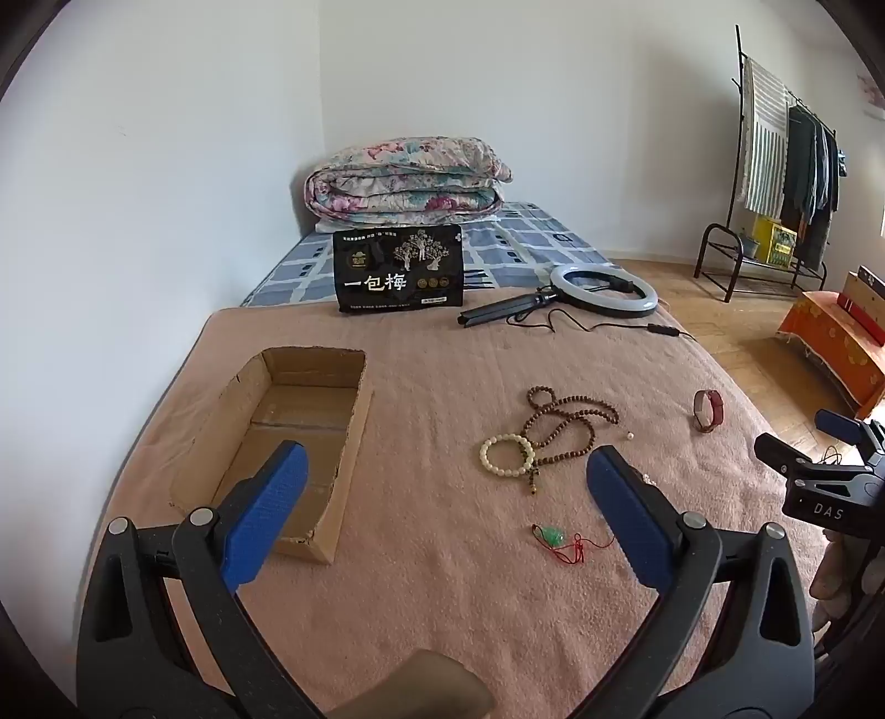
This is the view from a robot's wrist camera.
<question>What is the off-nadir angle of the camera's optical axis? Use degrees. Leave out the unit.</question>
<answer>54</answer>
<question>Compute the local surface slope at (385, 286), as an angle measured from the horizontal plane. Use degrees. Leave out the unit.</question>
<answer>70</answer>
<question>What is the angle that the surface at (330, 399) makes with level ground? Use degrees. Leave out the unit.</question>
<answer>1</answer>
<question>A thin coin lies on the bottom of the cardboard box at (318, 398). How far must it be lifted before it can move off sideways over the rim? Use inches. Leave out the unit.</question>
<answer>2</answer>
